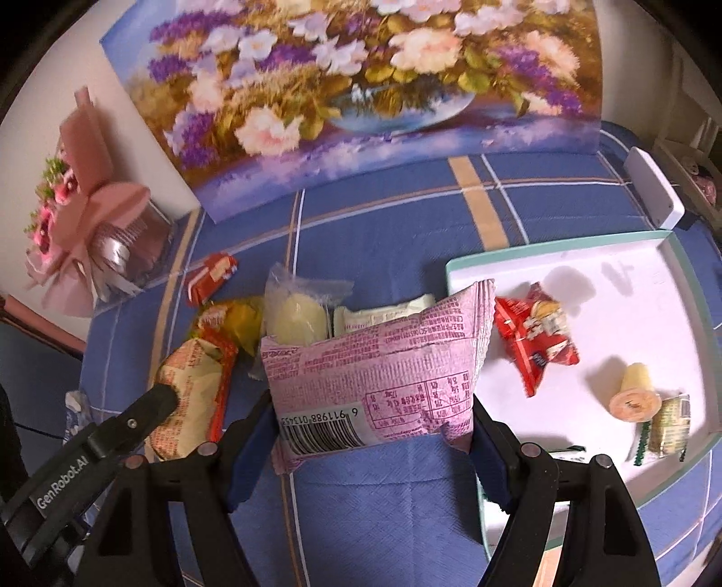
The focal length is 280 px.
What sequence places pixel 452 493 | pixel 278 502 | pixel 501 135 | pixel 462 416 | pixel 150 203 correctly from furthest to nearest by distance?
pixel 150 203 → pixel 501 135 → pixel 278 502 → pixel 452 493 → pixel 462 416

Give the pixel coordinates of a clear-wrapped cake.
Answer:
(296, 312)

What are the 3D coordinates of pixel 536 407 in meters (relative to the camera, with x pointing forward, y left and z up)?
(0.174, -0.130, -0.069)

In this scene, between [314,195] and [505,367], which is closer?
[505,367]

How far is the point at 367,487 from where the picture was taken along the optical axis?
7.43 inches

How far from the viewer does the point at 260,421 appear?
0.090m

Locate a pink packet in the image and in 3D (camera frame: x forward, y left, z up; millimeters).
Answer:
(379,357), at (90, -5, -13)

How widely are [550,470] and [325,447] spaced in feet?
0.260

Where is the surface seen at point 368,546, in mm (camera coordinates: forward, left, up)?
(168, -3, -184)

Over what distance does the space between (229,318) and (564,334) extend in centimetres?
27.3

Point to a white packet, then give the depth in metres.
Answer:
(384,309), 0.223 metres

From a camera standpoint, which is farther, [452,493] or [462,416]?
[452,493]

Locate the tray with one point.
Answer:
(686, 268)

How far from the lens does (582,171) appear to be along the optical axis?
238 mm

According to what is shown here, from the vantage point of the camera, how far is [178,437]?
122mm

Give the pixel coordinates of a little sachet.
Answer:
[668, 420]

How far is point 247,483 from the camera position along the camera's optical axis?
7.2 centimetres

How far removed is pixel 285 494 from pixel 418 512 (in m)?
0.116

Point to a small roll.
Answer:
(634, 393)

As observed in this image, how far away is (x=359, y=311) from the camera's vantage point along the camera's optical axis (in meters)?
0.248

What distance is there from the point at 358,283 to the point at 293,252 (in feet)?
0.307

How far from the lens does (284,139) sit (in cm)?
27.6

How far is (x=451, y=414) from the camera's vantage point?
0.085m
